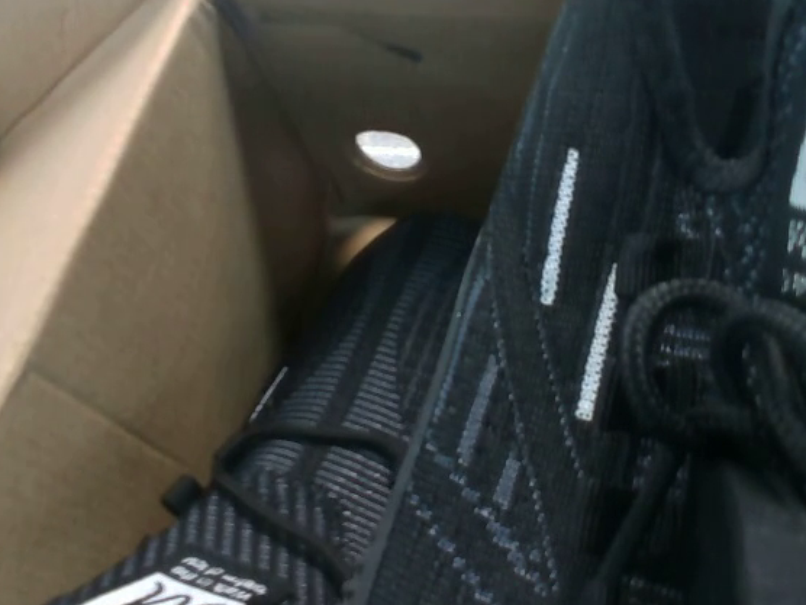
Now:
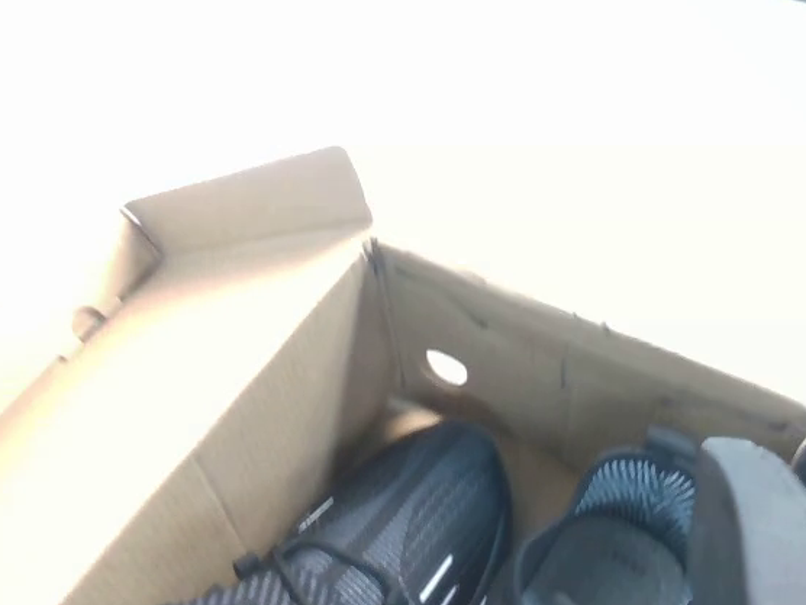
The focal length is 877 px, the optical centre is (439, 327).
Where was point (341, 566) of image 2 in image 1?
[317, 451]
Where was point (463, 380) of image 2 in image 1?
[416, 159]
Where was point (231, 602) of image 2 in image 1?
[159, 560]
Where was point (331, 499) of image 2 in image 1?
[284, 370]
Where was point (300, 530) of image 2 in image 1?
[251, 422]
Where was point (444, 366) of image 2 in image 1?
[386, 150]
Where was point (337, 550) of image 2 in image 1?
[304, 432]
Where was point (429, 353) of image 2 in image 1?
[361, 139]
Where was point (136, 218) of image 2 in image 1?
out of view
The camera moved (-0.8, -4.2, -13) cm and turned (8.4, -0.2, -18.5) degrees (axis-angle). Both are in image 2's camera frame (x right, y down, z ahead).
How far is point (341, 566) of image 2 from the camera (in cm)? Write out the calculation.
Match in image 1: (317, 451)
Lens distortion: small
Without the rotation = (317, 451) rotated by (-8.4, 0.2, 18.5) degrees = (262, 537)
Shift in x = 262 - 341 = -79 px
Pixels from centre = 262 - 439 = -177 px
Depth = (focal length * move right - pixels from centre * move ahead) / shift = (877 * (-0.8) - (-177) * (-13)) / (-79) = (-701.6 - 2301) / (-79) = -3002.6 / (-79) = 38.0 cm
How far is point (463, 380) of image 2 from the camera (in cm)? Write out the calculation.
Match in image 1: (416, 159)
Lens distortion: small
Without the rotation = (416, 159) rotated by (-8.4, 0.2, 18.5) degrees = (453, 289)
Shift in y = 289 - 380 = -91 px
Pixels from centre = 289 - 327 = -38 px
Depth = (focal length * move down - pixels from centre * move ahead) / shift = (877 * (-4.2) - (-38) * (-13)) / (-91) = (-3683.4 - 494) / (-91) = -4177.4 / (-91) = 45.9 cm
